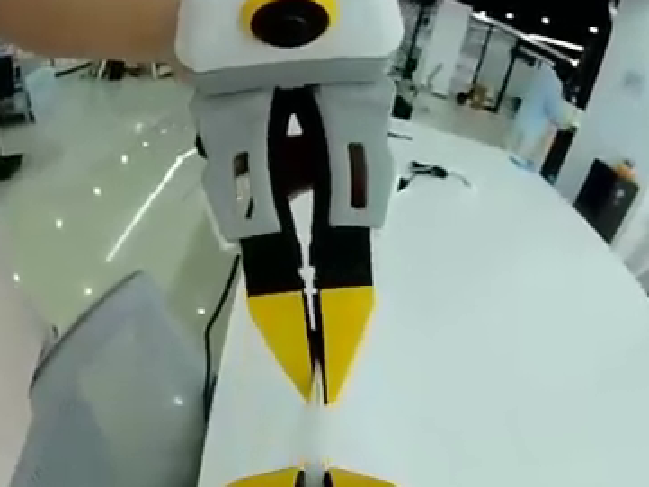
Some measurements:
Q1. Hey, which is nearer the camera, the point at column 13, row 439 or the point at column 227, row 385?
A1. point at column 13, row 439

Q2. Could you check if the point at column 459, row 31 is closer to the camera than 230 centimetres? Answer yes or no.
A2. no

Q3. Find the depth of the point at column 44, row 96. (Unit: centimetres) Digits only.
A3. 340.4

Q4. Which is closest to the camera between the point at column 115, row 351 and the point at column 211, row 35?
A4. point at column 211, row 35

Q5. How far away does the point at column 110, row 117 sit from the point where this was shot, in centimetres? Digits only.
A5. 340.9

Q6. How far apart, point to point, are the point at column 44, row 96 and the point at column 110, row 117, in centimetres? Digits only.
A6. 119.5

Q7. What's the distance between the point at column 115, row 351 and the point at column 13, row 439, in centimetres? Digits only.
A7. 14.9

